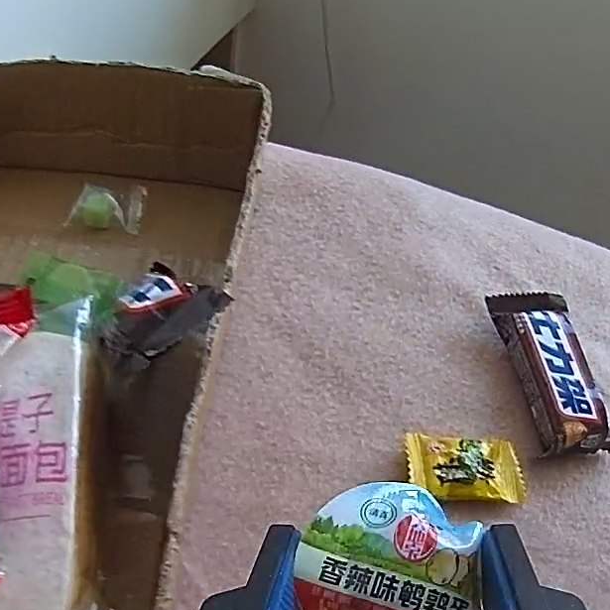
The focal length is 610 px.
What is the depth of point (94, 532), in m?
0.160
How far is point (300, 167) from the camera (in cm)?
29.1
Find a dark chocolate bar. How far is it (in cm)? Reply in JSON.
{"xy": [534, 328], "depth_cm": 24.7}
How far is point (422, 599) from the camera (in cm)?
10.1
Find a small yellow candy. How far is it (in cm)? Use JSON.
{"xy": [451, 467], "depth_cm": 21.8}
